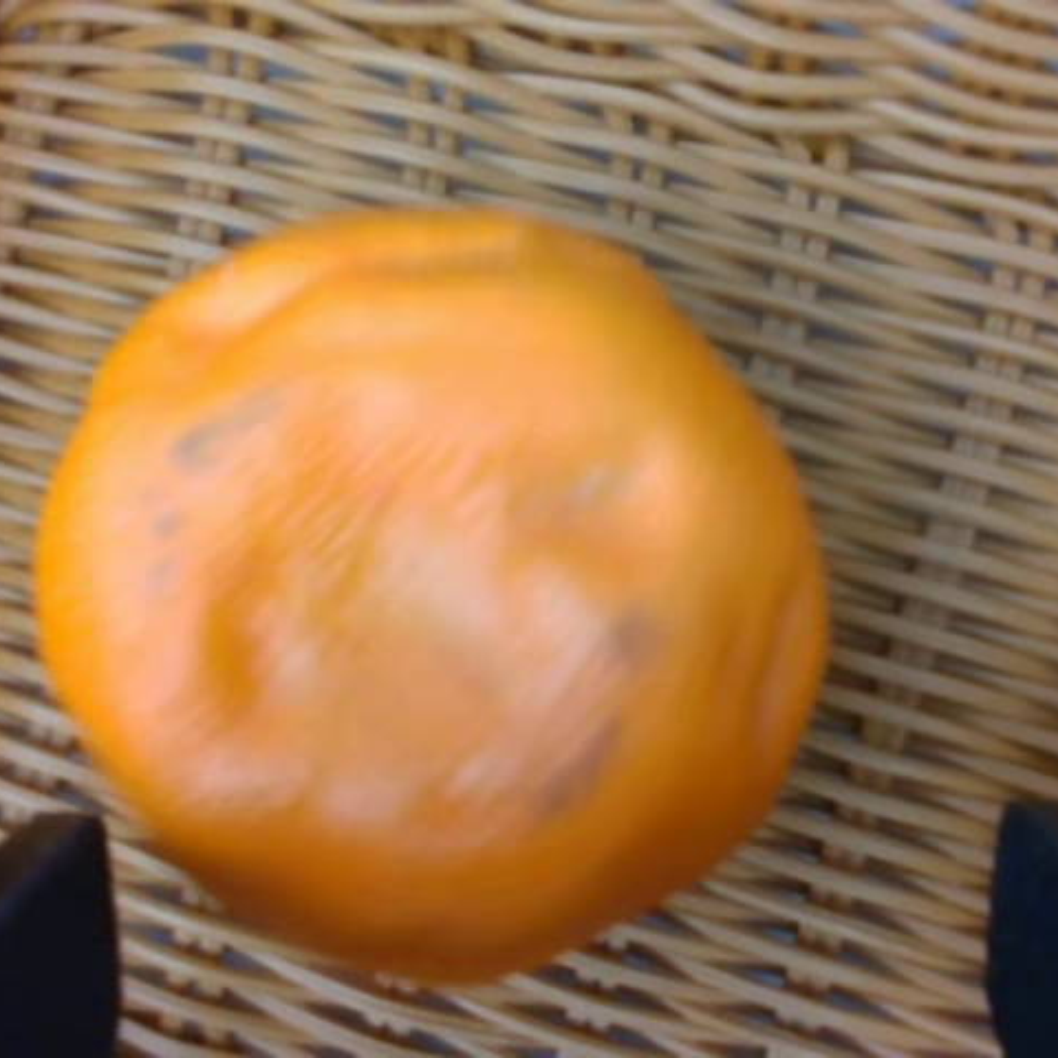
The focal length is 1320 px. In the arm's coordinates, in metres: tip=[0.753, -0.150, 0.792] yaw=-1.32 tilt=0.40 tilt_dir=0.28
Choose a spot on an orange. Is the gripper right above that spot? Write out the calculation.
Orange: at (430, 578)
Where the gripper would land: (564, 880)
Gap right in the picture ≈ -0.011 m
Gap up in the picture ≈ 0.027 m
Picture right, in the arm's axes = (cos(yaw), sin(yaw)) = (cos(-1.32), sin(-1.32)) = (0.248, -0.969)
Picture up, in the arm's axes = (-sin(yaw), cos(yaw)) = (0.969, 0.248)
Move = gap right × picture right + gap up × picture up = -0.011 × (0.248, -0.969) + 0.027 × (0.969, 0.248) = (0.023, 0.017) m
Goal = tip + move = (0.753, -0.150) + (0.023, 0.017) = (0.776, -0.133) m
Distance to move = √(0.023² + 0.017²) = 0.029 m
Lined up (within 0.02 m)? 0.029 ≥ 0.02, so no
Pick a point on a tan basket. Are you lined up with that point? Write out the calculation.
Tan basket: at (935, 210)
Where the gripper would land: (564, 880)
Gap right in the picture ≈ 0.046 m
Gap up in the picture ≈ 0.071 m
Picture right, in the arm's axes = (cos(yaw), sin(yaw)) = (cos(-1.32), sin(-1.32)) = (0.248, -0.969)
Picture up, in the arm's axes = (-sin(yaw), cos(yaw)) = (0.969, 0.248)
Move = gap right × picture right + gap up × picture up = 0.046 × (0.248, -0.969) + 0.071 × (0.969, 0.248) = (0.080, -0.027) m
Goal = tip + move = (0.753, -0.150) + (0.080, -0.027) = (0.833, -0.177) m
Distance to move = √(0.080² + (-0.027)²) = 0.084 m
Lined up (within 0.02 m)? 0.084 ≥ 0.02, so no
